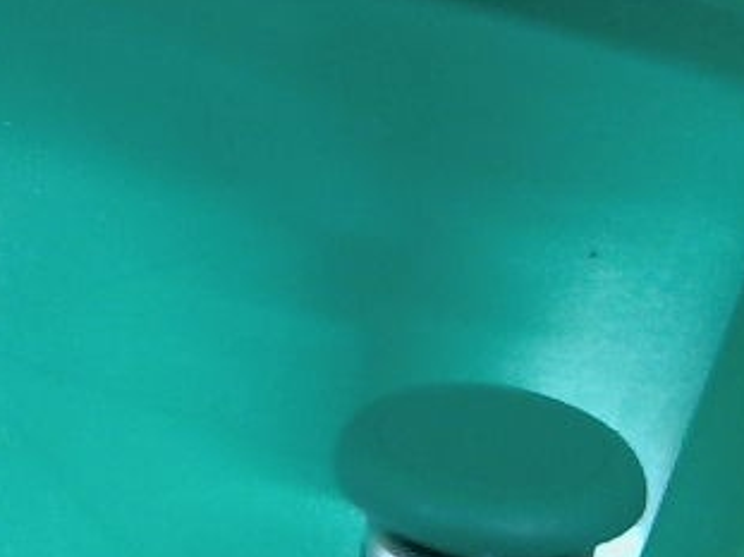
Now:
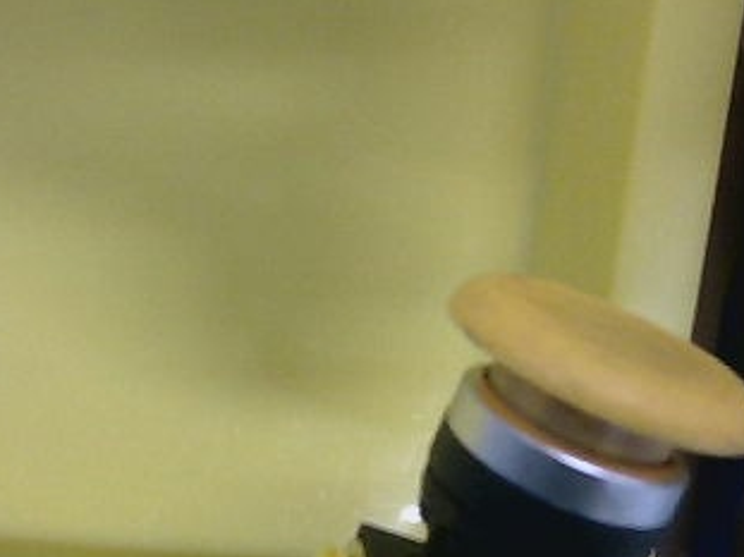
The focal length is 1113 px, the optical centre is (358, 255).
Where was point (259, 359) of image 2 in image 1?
out of view
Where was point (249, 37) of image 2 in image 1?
out of view
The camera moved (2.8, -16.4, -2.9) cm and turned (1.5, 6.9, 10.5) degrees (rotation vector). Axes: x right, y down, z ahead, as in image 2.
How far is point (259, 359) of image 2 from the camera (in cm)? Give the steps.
In image 1: out of view, so can't triangulate
Depth by eye ≈ 21.2 cm
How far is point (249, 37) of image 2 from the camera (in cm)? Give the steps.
In image 1: out of view, so can't triangulate
Depth by eye ≈ 20.1 cm
